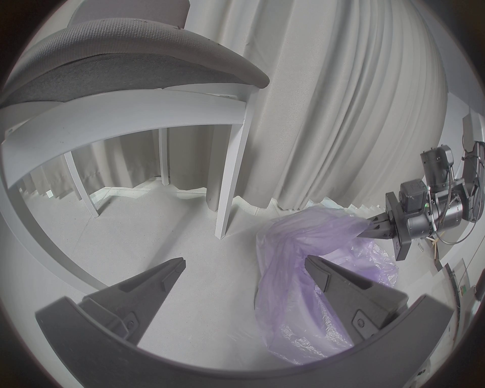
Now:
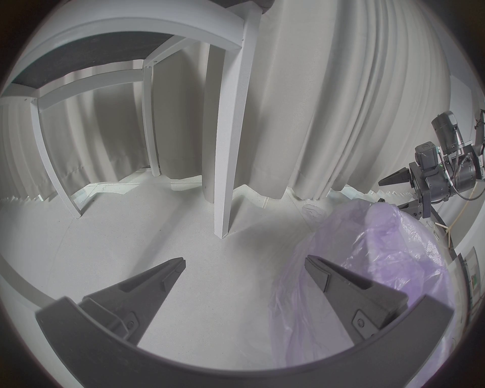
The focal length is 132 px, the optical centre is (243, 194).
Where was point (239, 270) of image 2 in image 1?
[233, 261]
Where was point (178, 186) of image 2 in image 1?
[183, 195]
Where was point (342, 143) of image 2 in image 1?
[317, 168]
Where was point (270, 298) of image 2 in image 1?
[255, 281]
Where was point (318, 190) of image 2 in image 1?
[297, 203]
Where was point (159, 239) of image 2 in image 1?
[172, 237]
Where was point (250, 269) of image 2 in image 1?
[241, 260]
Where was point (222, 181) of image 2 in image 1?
[225, 199]
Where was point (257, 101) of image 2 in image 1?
[252, 135]
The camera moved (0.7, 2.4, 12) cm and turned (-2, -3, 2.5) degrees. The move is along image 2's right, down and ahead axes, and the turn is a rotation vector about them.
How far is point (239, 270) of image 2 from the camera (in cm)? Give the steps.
In image 1: (233, 261)
Lens distortion: too large to triangulate
Depth by eye ≈ 26.9 cm
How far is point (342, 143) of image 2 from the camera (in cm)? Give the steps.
In image 1: (317, 168)
Lens distortion: too large to triangulate
Depth by eye ≈ 33.4 cm
